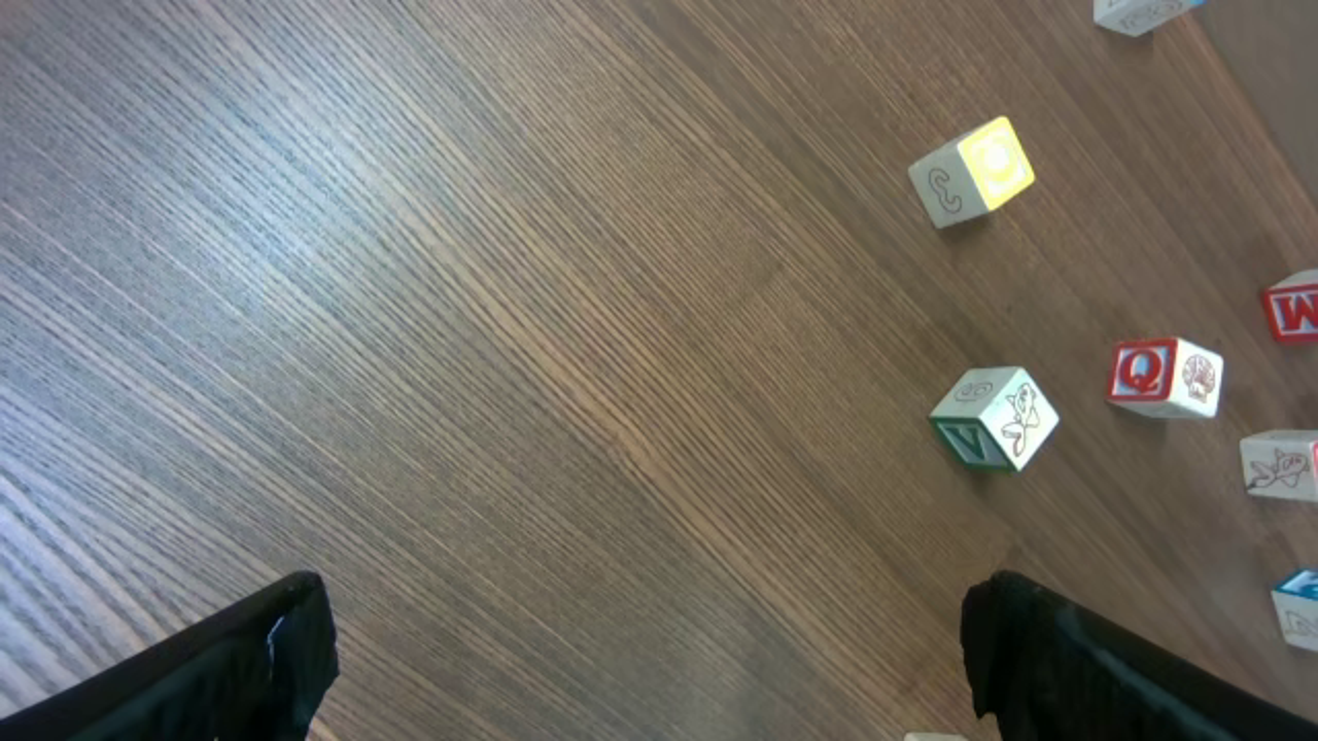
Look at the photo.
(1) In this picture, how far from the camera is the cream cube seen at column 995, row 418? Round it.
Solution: It's about 26cm away.
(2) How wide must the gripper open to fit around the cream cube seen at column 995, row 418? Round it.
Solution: Somewhere near 4cm.
